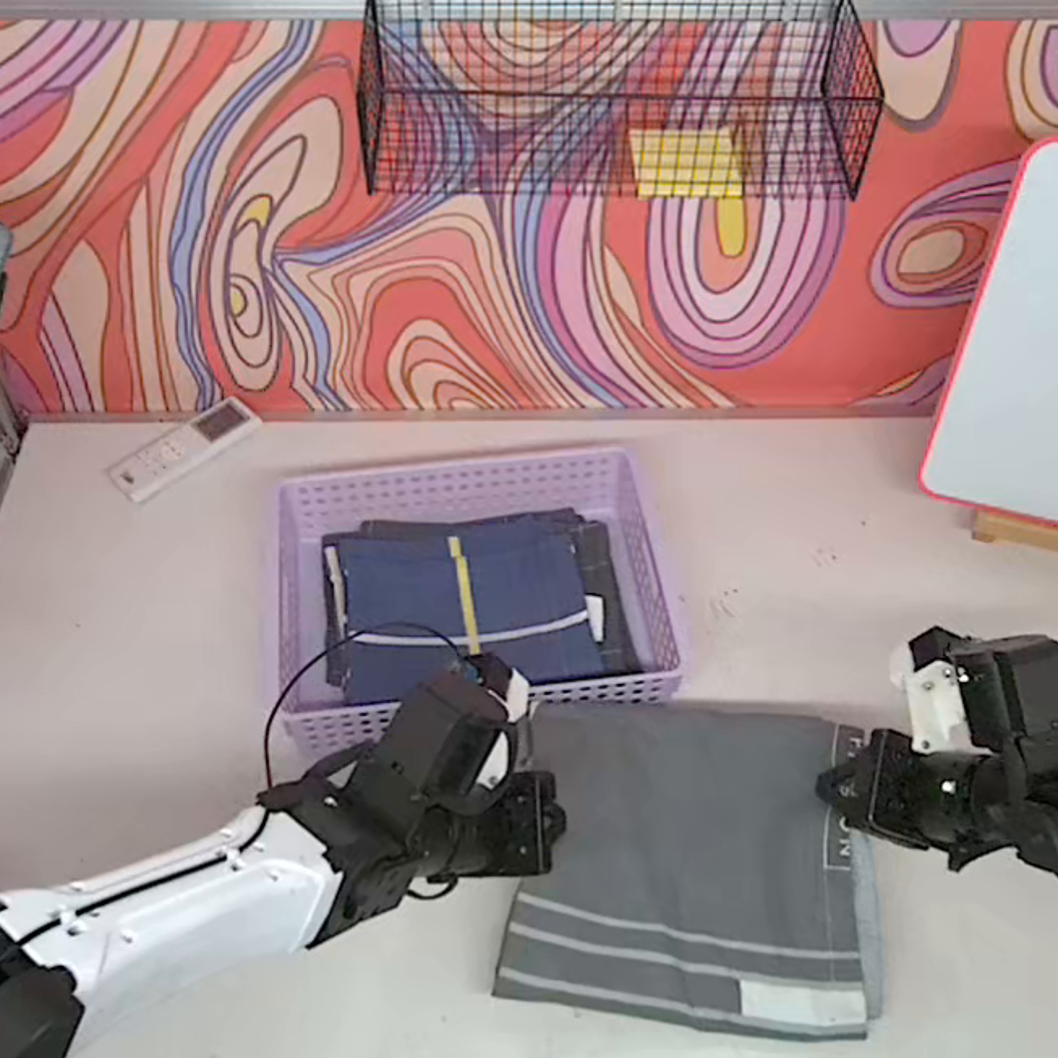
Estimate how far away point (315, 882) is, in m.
0.594
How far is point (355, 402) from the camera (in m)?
1.257
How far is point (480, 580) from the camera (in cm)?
105.2
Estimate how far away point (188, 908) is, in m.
0.532
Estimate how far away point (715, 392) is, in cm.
125.6
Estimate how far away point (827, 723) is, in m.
0.893
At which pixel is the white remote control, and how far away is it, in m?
(211, 435), 1.191 m
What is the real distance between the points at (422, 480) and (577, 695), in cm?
26.2
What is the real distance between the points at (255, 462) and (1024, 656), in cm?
76.3
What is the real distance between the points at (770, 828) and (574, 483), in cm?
37.7
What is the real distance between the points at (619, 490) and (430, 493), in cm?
17.9
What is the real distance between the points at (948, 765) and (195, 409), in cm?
84.0
